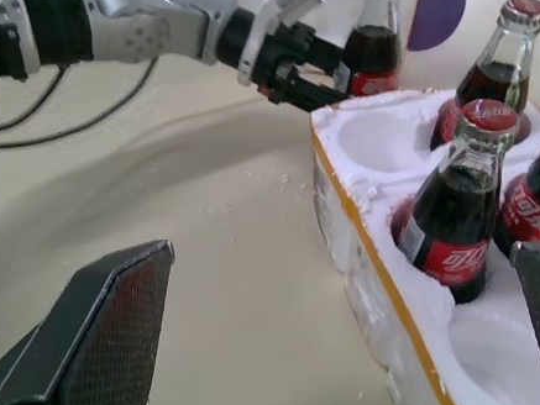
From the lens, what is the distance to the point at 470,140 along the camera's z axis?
0.780 ft

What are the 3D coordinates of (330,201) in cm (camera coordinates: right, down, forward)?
(4.5, 0.0, 36.2)

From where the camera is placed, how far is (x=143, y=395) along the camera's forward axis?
0.08m

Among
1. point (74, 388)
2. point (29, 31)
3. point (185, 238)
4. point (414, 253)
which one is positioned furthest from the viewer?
point (185, 238)

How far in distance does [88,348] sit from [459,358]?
9.45 inches

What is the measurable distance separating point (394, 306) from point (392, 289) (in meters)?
0.01

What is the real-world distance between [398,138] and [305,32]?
11.8cm

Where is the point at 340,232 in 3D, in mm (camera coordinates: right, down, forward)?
(51, 22, 352)

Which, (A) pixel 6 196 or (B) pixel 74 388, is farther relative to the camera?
(A) pixel 6 196

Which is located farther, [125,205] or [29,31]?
[125,205]

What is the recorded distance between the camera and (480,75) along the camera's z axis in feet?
1.12

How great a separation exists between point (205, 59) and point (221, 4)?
46 millimetres

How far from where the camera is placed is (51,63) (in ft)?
1.20

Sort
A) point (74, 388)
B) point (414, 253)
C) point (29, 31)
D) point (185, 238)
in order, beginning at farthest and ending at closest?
point (185, 238), point (29, 31), point (414, 253), point (74, 388)

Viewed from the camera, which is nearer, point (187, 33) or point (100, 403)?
point (100, 403)

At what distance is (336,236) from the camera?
14.27 inches

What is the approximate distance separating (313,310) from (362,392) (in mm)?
71

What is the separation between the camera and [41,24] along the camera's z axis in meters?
0.35

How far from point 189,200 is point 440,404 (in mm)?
282

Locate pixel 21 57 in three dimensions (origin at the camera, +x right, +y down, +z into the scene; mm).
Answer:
(-174, -102, 346)

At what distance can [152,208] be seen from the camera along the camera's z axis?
17.29 inches

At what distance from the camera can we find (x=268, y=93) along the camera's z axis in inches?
16.57

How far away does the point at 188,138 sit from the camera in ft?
1.65
